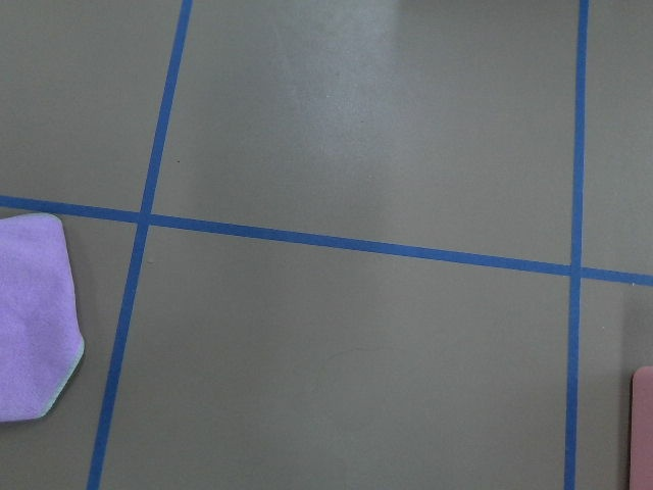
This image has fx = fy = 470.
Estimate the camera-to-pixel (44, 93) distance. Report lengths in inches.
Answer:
It's roughly 17.2 inches from the lens.
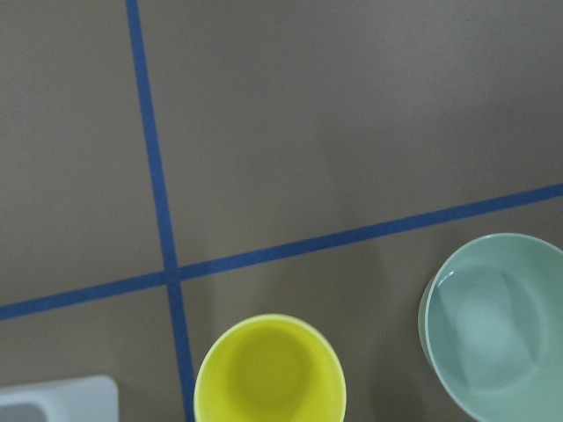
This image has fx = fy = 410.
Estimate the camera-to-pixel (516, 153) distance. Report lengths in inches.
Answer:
It's roughly 12.8 inches from the lens.
